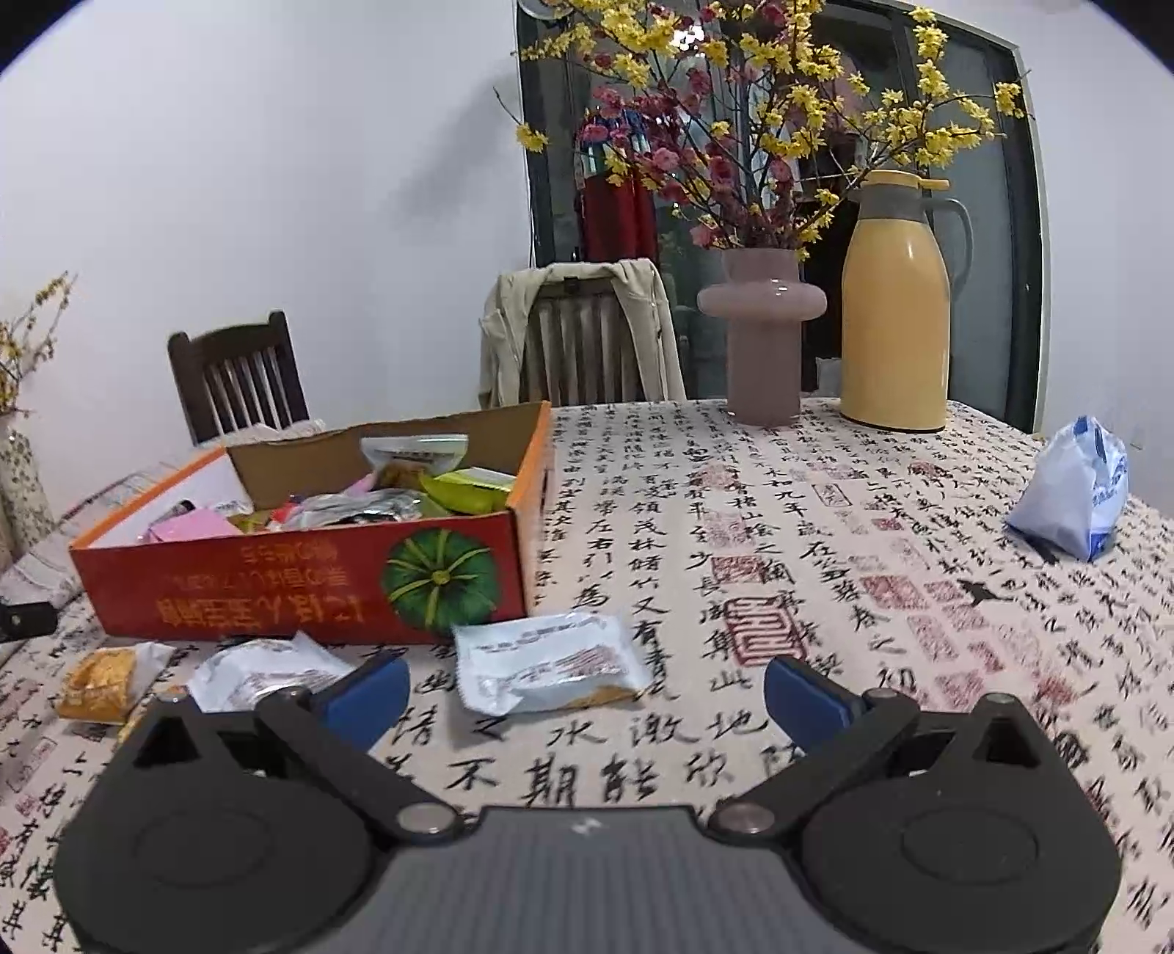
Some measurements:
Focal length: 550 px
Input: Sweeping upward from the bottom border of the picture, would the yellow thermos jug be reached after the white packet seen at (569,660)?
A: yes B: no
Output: A: yes
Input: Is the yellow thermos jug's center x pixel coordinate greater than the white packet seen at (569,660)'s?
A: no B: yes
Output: B: yes
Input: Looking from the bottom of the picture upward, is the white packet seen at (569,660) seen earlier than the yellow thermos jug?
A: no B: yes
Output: B: yes
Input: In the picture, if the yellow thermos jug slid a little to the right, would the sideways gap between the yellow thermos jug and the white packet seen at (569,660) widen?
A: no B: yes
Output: B: yes
